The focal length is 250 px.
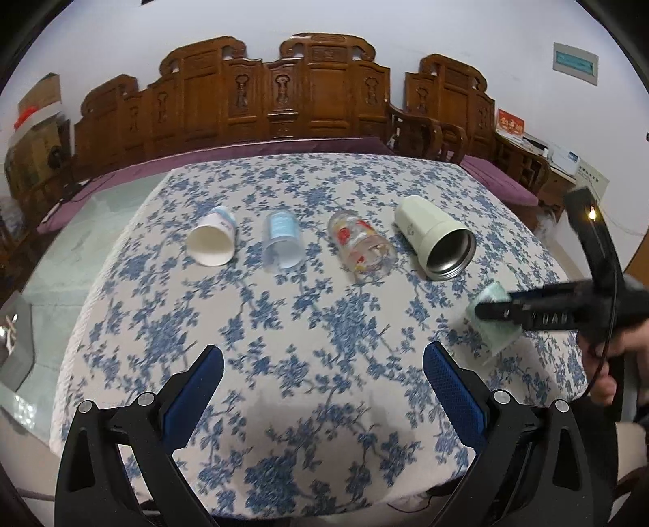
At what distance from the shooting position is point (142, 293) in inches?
11.84

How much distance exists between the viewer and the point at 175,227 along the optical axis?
0.415m

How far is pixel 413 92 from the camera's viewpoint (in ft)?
3.637

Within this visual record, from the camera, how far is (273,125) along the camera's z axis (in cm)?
115.2

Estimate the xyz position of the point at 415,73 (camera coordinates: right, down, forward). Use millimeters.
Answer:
(539, -1196, 1039)

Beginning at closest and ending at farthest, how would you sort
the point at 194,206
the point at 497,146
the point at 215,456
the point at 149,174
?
1. the point at 215,456
2. the point at 194,206
3. the point at 149,174
4. the point at 497,146

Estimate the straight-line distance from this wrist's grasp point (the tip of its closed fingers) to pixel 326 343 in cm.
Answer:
14.7

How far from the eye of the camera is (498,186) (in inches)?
35.81

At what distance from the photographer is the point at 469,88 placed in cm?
105.9

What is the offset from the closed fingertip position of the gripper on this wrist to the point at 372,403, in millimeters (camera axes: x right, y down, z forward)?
(49, 94, 93)

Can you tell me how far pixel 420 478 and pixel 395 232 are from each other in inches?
14.86

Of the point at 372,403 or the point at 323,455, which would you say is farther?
the point at 372,403

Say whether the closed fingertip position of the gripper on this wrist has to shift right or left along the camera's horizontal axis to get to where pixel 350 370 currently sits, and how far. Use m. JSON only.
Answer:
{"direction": "right", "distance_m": 0.028}

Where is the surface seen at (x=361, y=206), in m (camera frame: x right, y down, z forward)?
(0.073, -0.139, 0.482)

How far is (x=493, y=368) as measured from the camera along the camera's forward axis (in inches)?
9.67

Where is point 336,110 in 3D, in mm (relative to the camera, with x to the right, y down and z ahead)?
(63, -904, 1145)

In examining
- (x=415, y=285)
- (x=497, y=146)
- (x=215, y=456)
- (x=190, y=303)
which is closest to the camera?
(x=215, y=456)

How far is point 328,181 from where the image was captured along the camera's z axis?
0.555 metres

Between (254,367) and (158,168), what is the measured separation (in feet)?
4.046

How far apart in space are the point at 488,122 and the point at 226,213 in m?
1.792

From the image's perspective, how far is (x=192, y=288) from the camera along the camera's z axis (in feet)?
1.037

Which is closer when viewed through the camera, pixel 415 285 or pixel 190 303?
pixel 190 303

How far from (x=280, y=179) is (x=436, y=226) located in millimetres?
394

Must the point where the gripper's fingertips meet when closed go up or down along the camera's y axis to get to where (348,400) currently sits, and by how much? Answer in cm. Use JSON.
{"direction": "down", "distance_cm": 9.0}

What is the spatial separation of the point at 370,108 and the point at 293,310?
132.9cm

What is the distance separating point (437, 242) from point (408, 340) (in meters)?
0.129

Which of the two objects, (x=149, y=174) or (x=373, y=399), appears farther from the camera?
(x=149, y=174)
